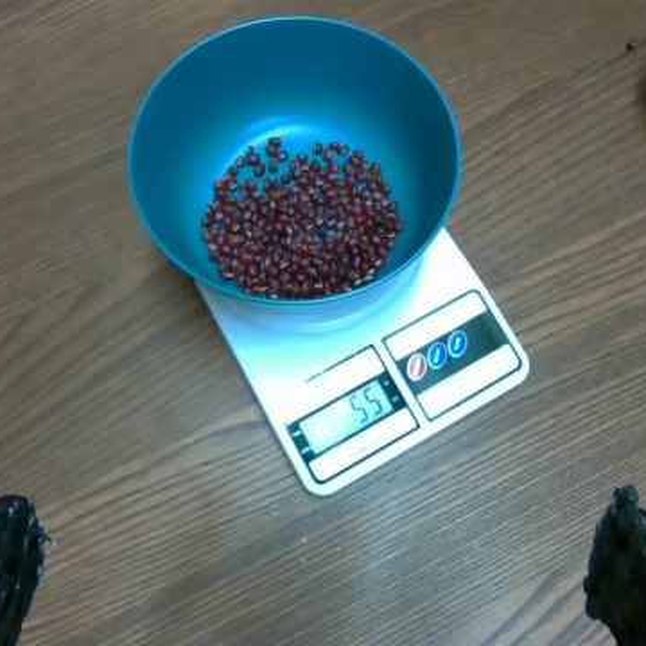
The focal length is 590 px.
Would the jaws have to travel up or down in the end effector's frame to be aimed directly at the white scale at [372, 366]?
It's down.
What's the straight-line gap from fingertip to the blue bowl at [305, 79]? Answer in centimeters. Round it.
The gap is 31 centimeters.
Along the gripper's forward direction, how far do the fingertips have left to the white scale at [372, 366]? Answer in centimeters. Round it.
That'd be 22 centimeters.
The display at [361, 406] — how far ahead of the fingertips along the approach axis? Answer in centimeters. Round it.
Estimated 21 centimeters.
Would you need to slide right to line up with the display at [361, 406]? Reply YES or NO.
YES
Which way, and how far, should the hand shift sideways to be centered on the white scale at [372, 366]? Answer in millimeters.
From here, 28 millimeters right.
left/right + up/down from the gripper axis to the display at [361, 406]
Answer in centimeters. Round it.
It's 2 centimeters right and 12 centimeters down.
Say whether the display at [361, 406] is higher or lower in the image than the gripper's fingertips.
The display at [361, 406] is higher in the image.
